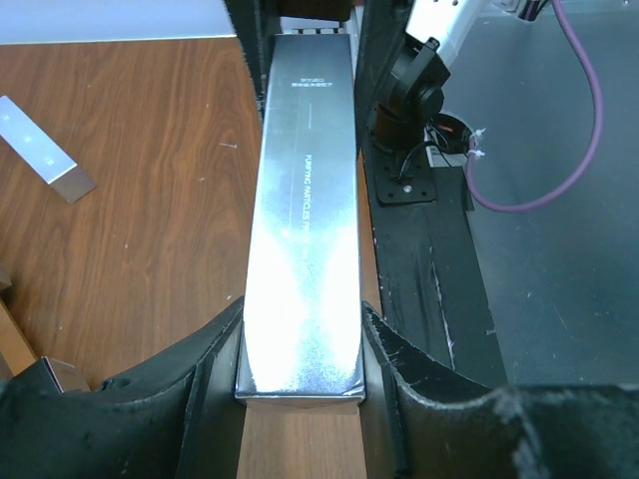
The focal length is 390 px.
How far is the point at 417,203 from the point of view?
0.463 metres

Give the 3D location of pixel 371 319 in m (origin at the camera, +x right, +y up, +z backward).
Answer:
(0.014, -0.023, -0.116)

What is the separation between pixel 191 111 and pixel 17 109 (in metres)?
0.207

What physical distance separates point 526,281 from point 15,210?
59.9 cm

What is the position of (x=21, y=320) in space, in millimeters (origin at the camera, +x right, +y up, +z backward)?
(-318, -82, -402)

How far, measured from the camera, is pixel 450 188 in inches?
18.67

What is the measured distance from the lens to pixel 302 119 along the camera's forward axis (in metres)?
0.159

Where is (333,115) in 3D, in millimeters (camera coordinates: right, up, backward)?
(3, 53, -160)

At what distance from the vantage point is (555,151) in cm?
49.9

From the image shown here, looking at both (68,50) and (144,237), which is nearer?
(144,237)

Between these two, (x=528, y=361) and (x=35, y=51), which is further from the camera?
(x=35, y=51)

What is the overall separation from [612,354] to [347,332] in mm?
392

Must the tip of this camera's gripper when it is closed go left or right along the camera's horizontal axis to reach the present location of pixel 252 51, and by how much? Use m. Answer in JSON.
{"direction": "left", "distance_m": 0.025}

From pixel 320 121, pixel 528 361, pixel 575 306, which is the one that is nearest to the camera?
pixel 320 121

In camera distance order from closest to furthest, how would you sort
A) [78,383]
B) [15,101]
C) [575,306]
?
[78,383], [575,306], [15,101]

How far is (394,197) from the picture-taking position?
1.516ft

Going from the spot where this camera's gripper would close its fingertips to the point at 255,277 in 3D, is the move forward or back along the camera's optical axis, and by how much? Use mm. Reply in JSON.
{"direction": "back", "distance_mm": 22}

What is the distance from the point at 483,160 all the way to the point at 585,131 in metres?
0.155

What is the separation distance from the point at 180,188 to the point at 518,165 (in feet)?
1.395

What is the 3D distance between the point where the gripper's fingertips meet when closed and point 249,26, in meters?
0.122

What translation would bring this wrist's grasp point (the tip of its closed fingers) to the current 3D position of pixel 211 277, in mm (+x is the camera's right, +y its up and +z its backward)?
(-117, -14, -278)

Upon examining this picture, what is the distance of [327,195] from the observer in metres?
0.141

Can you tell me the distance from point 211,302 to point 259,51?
0.296 meters

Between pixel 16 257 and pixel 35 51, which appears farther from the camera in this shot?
pixel 35 51

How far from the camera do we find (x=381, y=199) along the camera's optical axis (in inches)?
18.16

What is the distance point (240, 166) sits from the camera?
0.496 metres

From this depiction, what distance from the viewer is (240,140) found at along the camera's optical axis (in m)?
0.516
